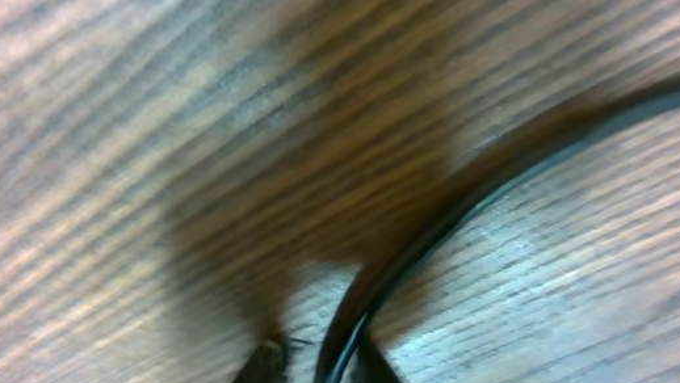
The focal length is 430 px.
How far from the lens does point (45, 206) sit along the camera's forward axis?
8.2cm

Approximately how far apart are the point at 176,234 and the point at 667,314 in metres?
0.10

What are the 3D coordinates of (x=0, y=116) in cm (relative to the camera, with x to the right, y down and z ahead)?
(-6.2, -1.4, 7.5)

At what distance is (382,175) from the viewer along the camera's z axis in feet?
0.26

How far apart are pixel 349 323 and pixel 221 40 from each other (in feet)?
0.20

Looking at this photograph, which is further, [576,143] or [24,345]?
[24,345]

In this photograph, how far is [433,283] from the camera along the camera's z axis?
0.09 meters

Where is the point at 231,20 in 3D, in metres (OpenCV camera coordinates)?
(-0.018, -0.028, 0.069)

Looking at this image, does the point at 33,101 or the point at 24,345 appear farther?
the point at 24,345

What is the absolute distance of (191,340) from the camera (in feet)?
0.31

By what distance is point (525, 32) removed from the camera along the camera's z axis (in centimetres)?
6.9

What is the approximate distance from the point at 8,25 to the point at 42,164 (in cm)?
2.4

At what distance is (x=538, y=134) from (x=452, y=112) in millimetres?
16

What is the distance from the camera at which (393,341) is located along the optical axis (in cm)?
9.4

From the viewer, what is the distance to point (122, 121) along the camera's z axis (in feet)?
0.25

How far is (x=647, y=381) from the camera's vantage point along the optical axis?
9.8cm

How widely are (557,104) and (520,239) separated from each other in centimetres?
2.6

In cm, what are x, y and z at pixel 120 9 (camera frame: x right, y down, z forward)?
(-3.6, -2.9, 6.8)

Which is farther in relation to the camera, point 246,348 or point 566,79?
point 246,348

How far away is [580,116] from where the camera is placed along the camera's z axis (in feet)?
0.24
